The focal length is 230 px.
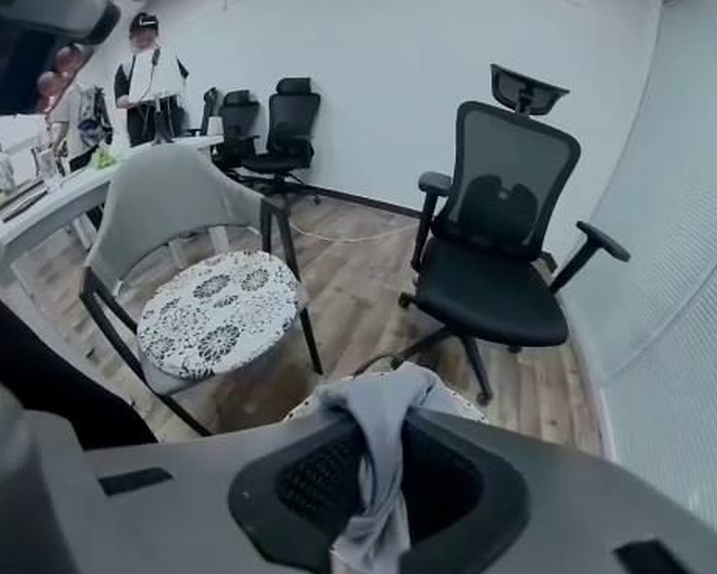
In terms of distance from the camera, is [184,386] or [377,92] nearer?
[184,386]

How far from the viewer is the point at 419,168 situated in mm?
1877

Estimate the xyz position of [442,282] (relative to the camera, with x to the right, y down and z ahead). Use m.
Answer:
(0.250, -0.015, 0.671)

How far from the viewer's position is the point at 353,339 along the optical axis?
105.1 centimetres

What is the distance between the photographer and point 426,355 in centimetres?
99.6

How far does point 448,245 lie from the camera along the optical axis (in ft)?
2.845

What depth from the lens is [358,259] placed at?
154.9 cm

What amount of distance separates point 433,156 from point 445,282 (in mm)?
1577

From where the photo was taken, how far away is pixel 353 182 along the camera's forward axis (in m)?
2.207

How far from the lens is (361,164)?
2.061 metres

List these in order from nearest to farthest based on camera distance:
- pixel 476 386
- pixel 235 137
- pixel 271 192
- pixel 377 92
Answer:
pixel 476 386 → pixel 377 92 → pixel 235 137 → pixel 271 192

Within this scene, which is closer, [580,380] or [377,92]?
[580,380]

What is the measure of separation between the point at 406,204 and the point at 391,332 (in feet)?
4.828

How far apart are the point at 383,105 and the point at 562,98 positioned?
136.6 centimetres

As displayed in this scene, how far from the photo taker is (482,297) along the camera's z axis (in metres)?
0.632

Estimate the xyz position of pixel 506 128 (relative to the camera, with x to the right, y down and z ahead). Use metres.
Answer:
(0.562, -0.637, 0.712)

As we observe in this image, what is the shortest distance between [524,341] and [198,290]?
911mm

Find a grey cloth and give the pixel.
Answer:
(388, 434)
